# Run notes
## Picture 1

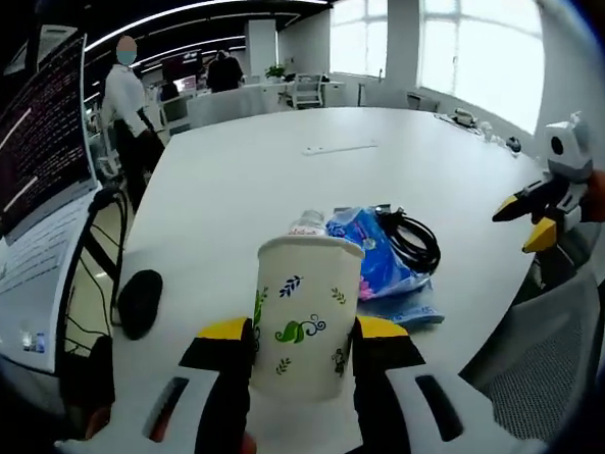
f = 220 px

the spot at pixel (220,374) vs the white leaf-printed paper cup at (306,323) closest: The spot at pixel (220,374)
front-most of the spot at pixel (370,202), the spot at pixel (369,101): The spot at pixel (370,202)
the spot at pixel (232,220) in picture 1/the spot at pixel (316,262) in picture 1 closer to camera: The spot at pixel (316,262) in picture 1
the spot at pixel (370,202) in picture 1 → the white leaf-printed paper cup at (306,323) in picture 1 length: 343 millimeters
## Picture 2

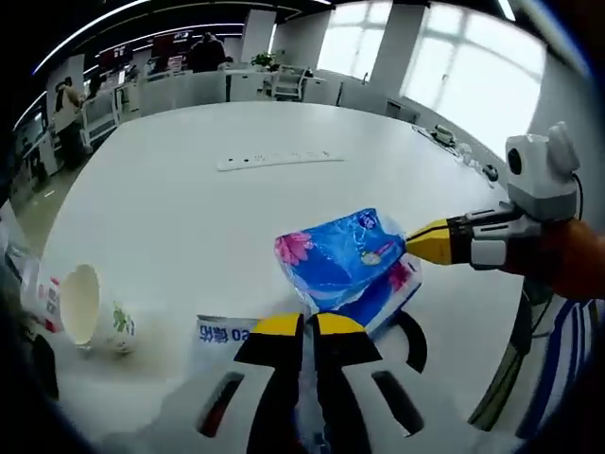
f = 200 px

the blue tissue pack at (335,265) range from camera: 144 millimeters
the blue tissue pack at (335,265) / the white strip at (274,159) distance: 319 millimeters
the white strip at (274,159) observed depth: 400 millimeters
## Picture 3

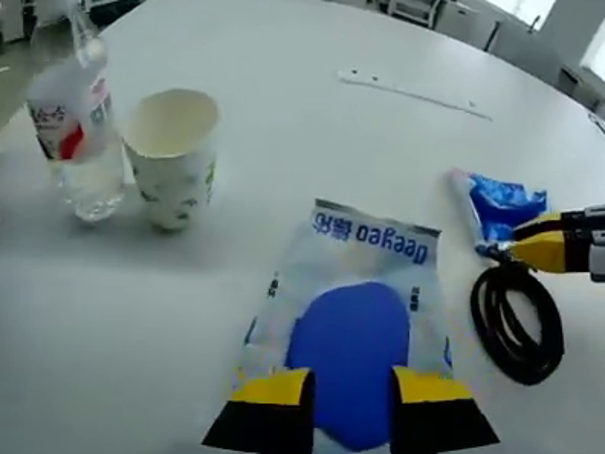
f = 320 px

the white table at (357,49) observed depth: 536 millimeters
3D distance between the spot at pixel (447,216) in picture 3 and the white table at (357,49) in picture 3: 411 millimeters
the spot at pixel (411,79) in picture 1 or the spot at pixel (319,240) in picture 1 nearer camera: The spot at pixel (319,240) in picture 1
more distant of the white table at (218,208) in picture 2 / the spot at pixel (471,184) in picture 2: The spot at pixel (471,184) in picture 2
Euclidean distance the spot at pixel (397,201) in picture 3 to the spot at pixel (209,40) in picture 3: 407 millimeters
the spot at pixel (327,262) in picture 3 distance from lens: 219 millimeters
